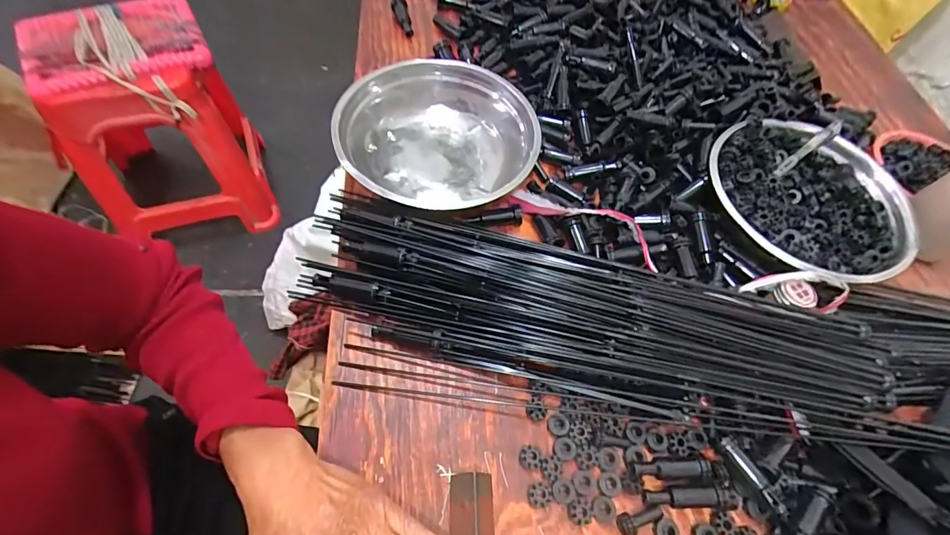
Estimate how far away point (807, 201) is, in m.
0.489
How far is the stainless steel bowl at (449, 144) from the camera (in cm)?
51.1
